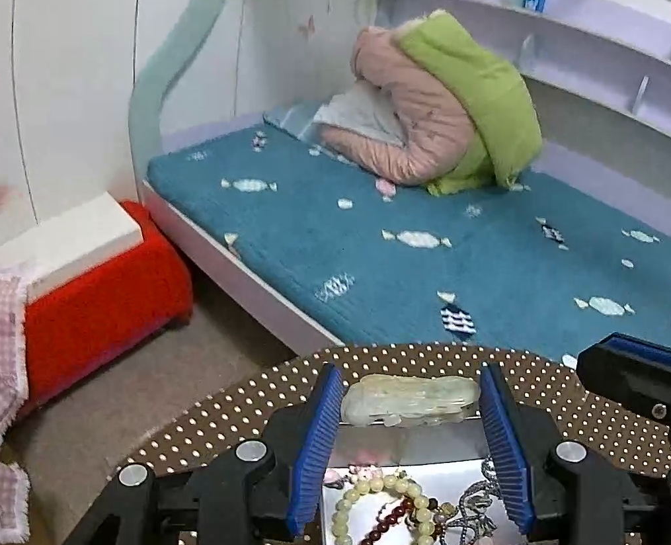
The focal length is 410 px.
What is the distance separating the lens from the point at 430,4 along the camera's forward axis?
1.417 metres

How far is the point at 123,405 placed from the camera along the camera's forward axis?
1009 mm

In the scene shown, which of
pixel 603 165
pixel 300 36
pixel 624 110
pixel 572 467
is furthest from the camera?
pixel 300 36

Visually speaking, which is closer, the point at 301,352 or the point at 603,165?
the point at 301,352

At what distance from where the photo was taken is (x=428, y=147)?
1113 millimetres

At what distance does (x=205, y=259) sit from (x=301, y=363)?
796 mm

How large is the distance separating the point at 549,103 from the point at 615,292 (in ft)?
2.719

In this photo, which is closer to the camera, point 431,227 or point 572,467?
point 572,467

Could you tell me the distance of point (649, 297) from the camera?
0.853 m

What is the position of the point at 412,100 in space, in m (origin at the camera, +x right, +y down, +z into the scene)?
(0.212, -0.512, 1.112)

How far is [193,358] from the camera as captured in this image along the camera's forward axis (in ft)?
3.841

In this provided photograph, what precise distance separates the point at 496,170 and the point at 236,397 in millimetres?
1121

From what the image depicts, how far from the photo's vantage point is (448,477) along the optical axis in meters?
0.251

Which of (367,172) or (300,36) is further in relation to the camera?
(300,36)

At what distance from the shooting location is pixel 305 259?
904 millimetres

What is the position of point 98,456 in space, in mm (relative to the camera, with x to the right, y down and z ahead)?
(-661, 479, 875)

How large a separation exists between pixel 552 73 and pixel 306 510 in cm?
159.4

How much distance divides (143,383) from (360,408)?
1.155 metres

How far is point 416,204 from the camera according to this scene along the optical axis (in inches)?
44.79

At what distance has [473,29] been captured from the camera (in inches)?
53.04

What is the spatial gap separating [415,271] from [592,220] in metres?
0.757

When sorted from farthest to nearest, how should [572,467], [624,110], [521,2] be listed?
[521,2] > [624,110] > [572,467]

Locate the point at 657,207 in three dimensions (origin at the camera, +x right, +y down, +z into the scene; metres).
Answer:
(1.178, -0.250, 1.142)
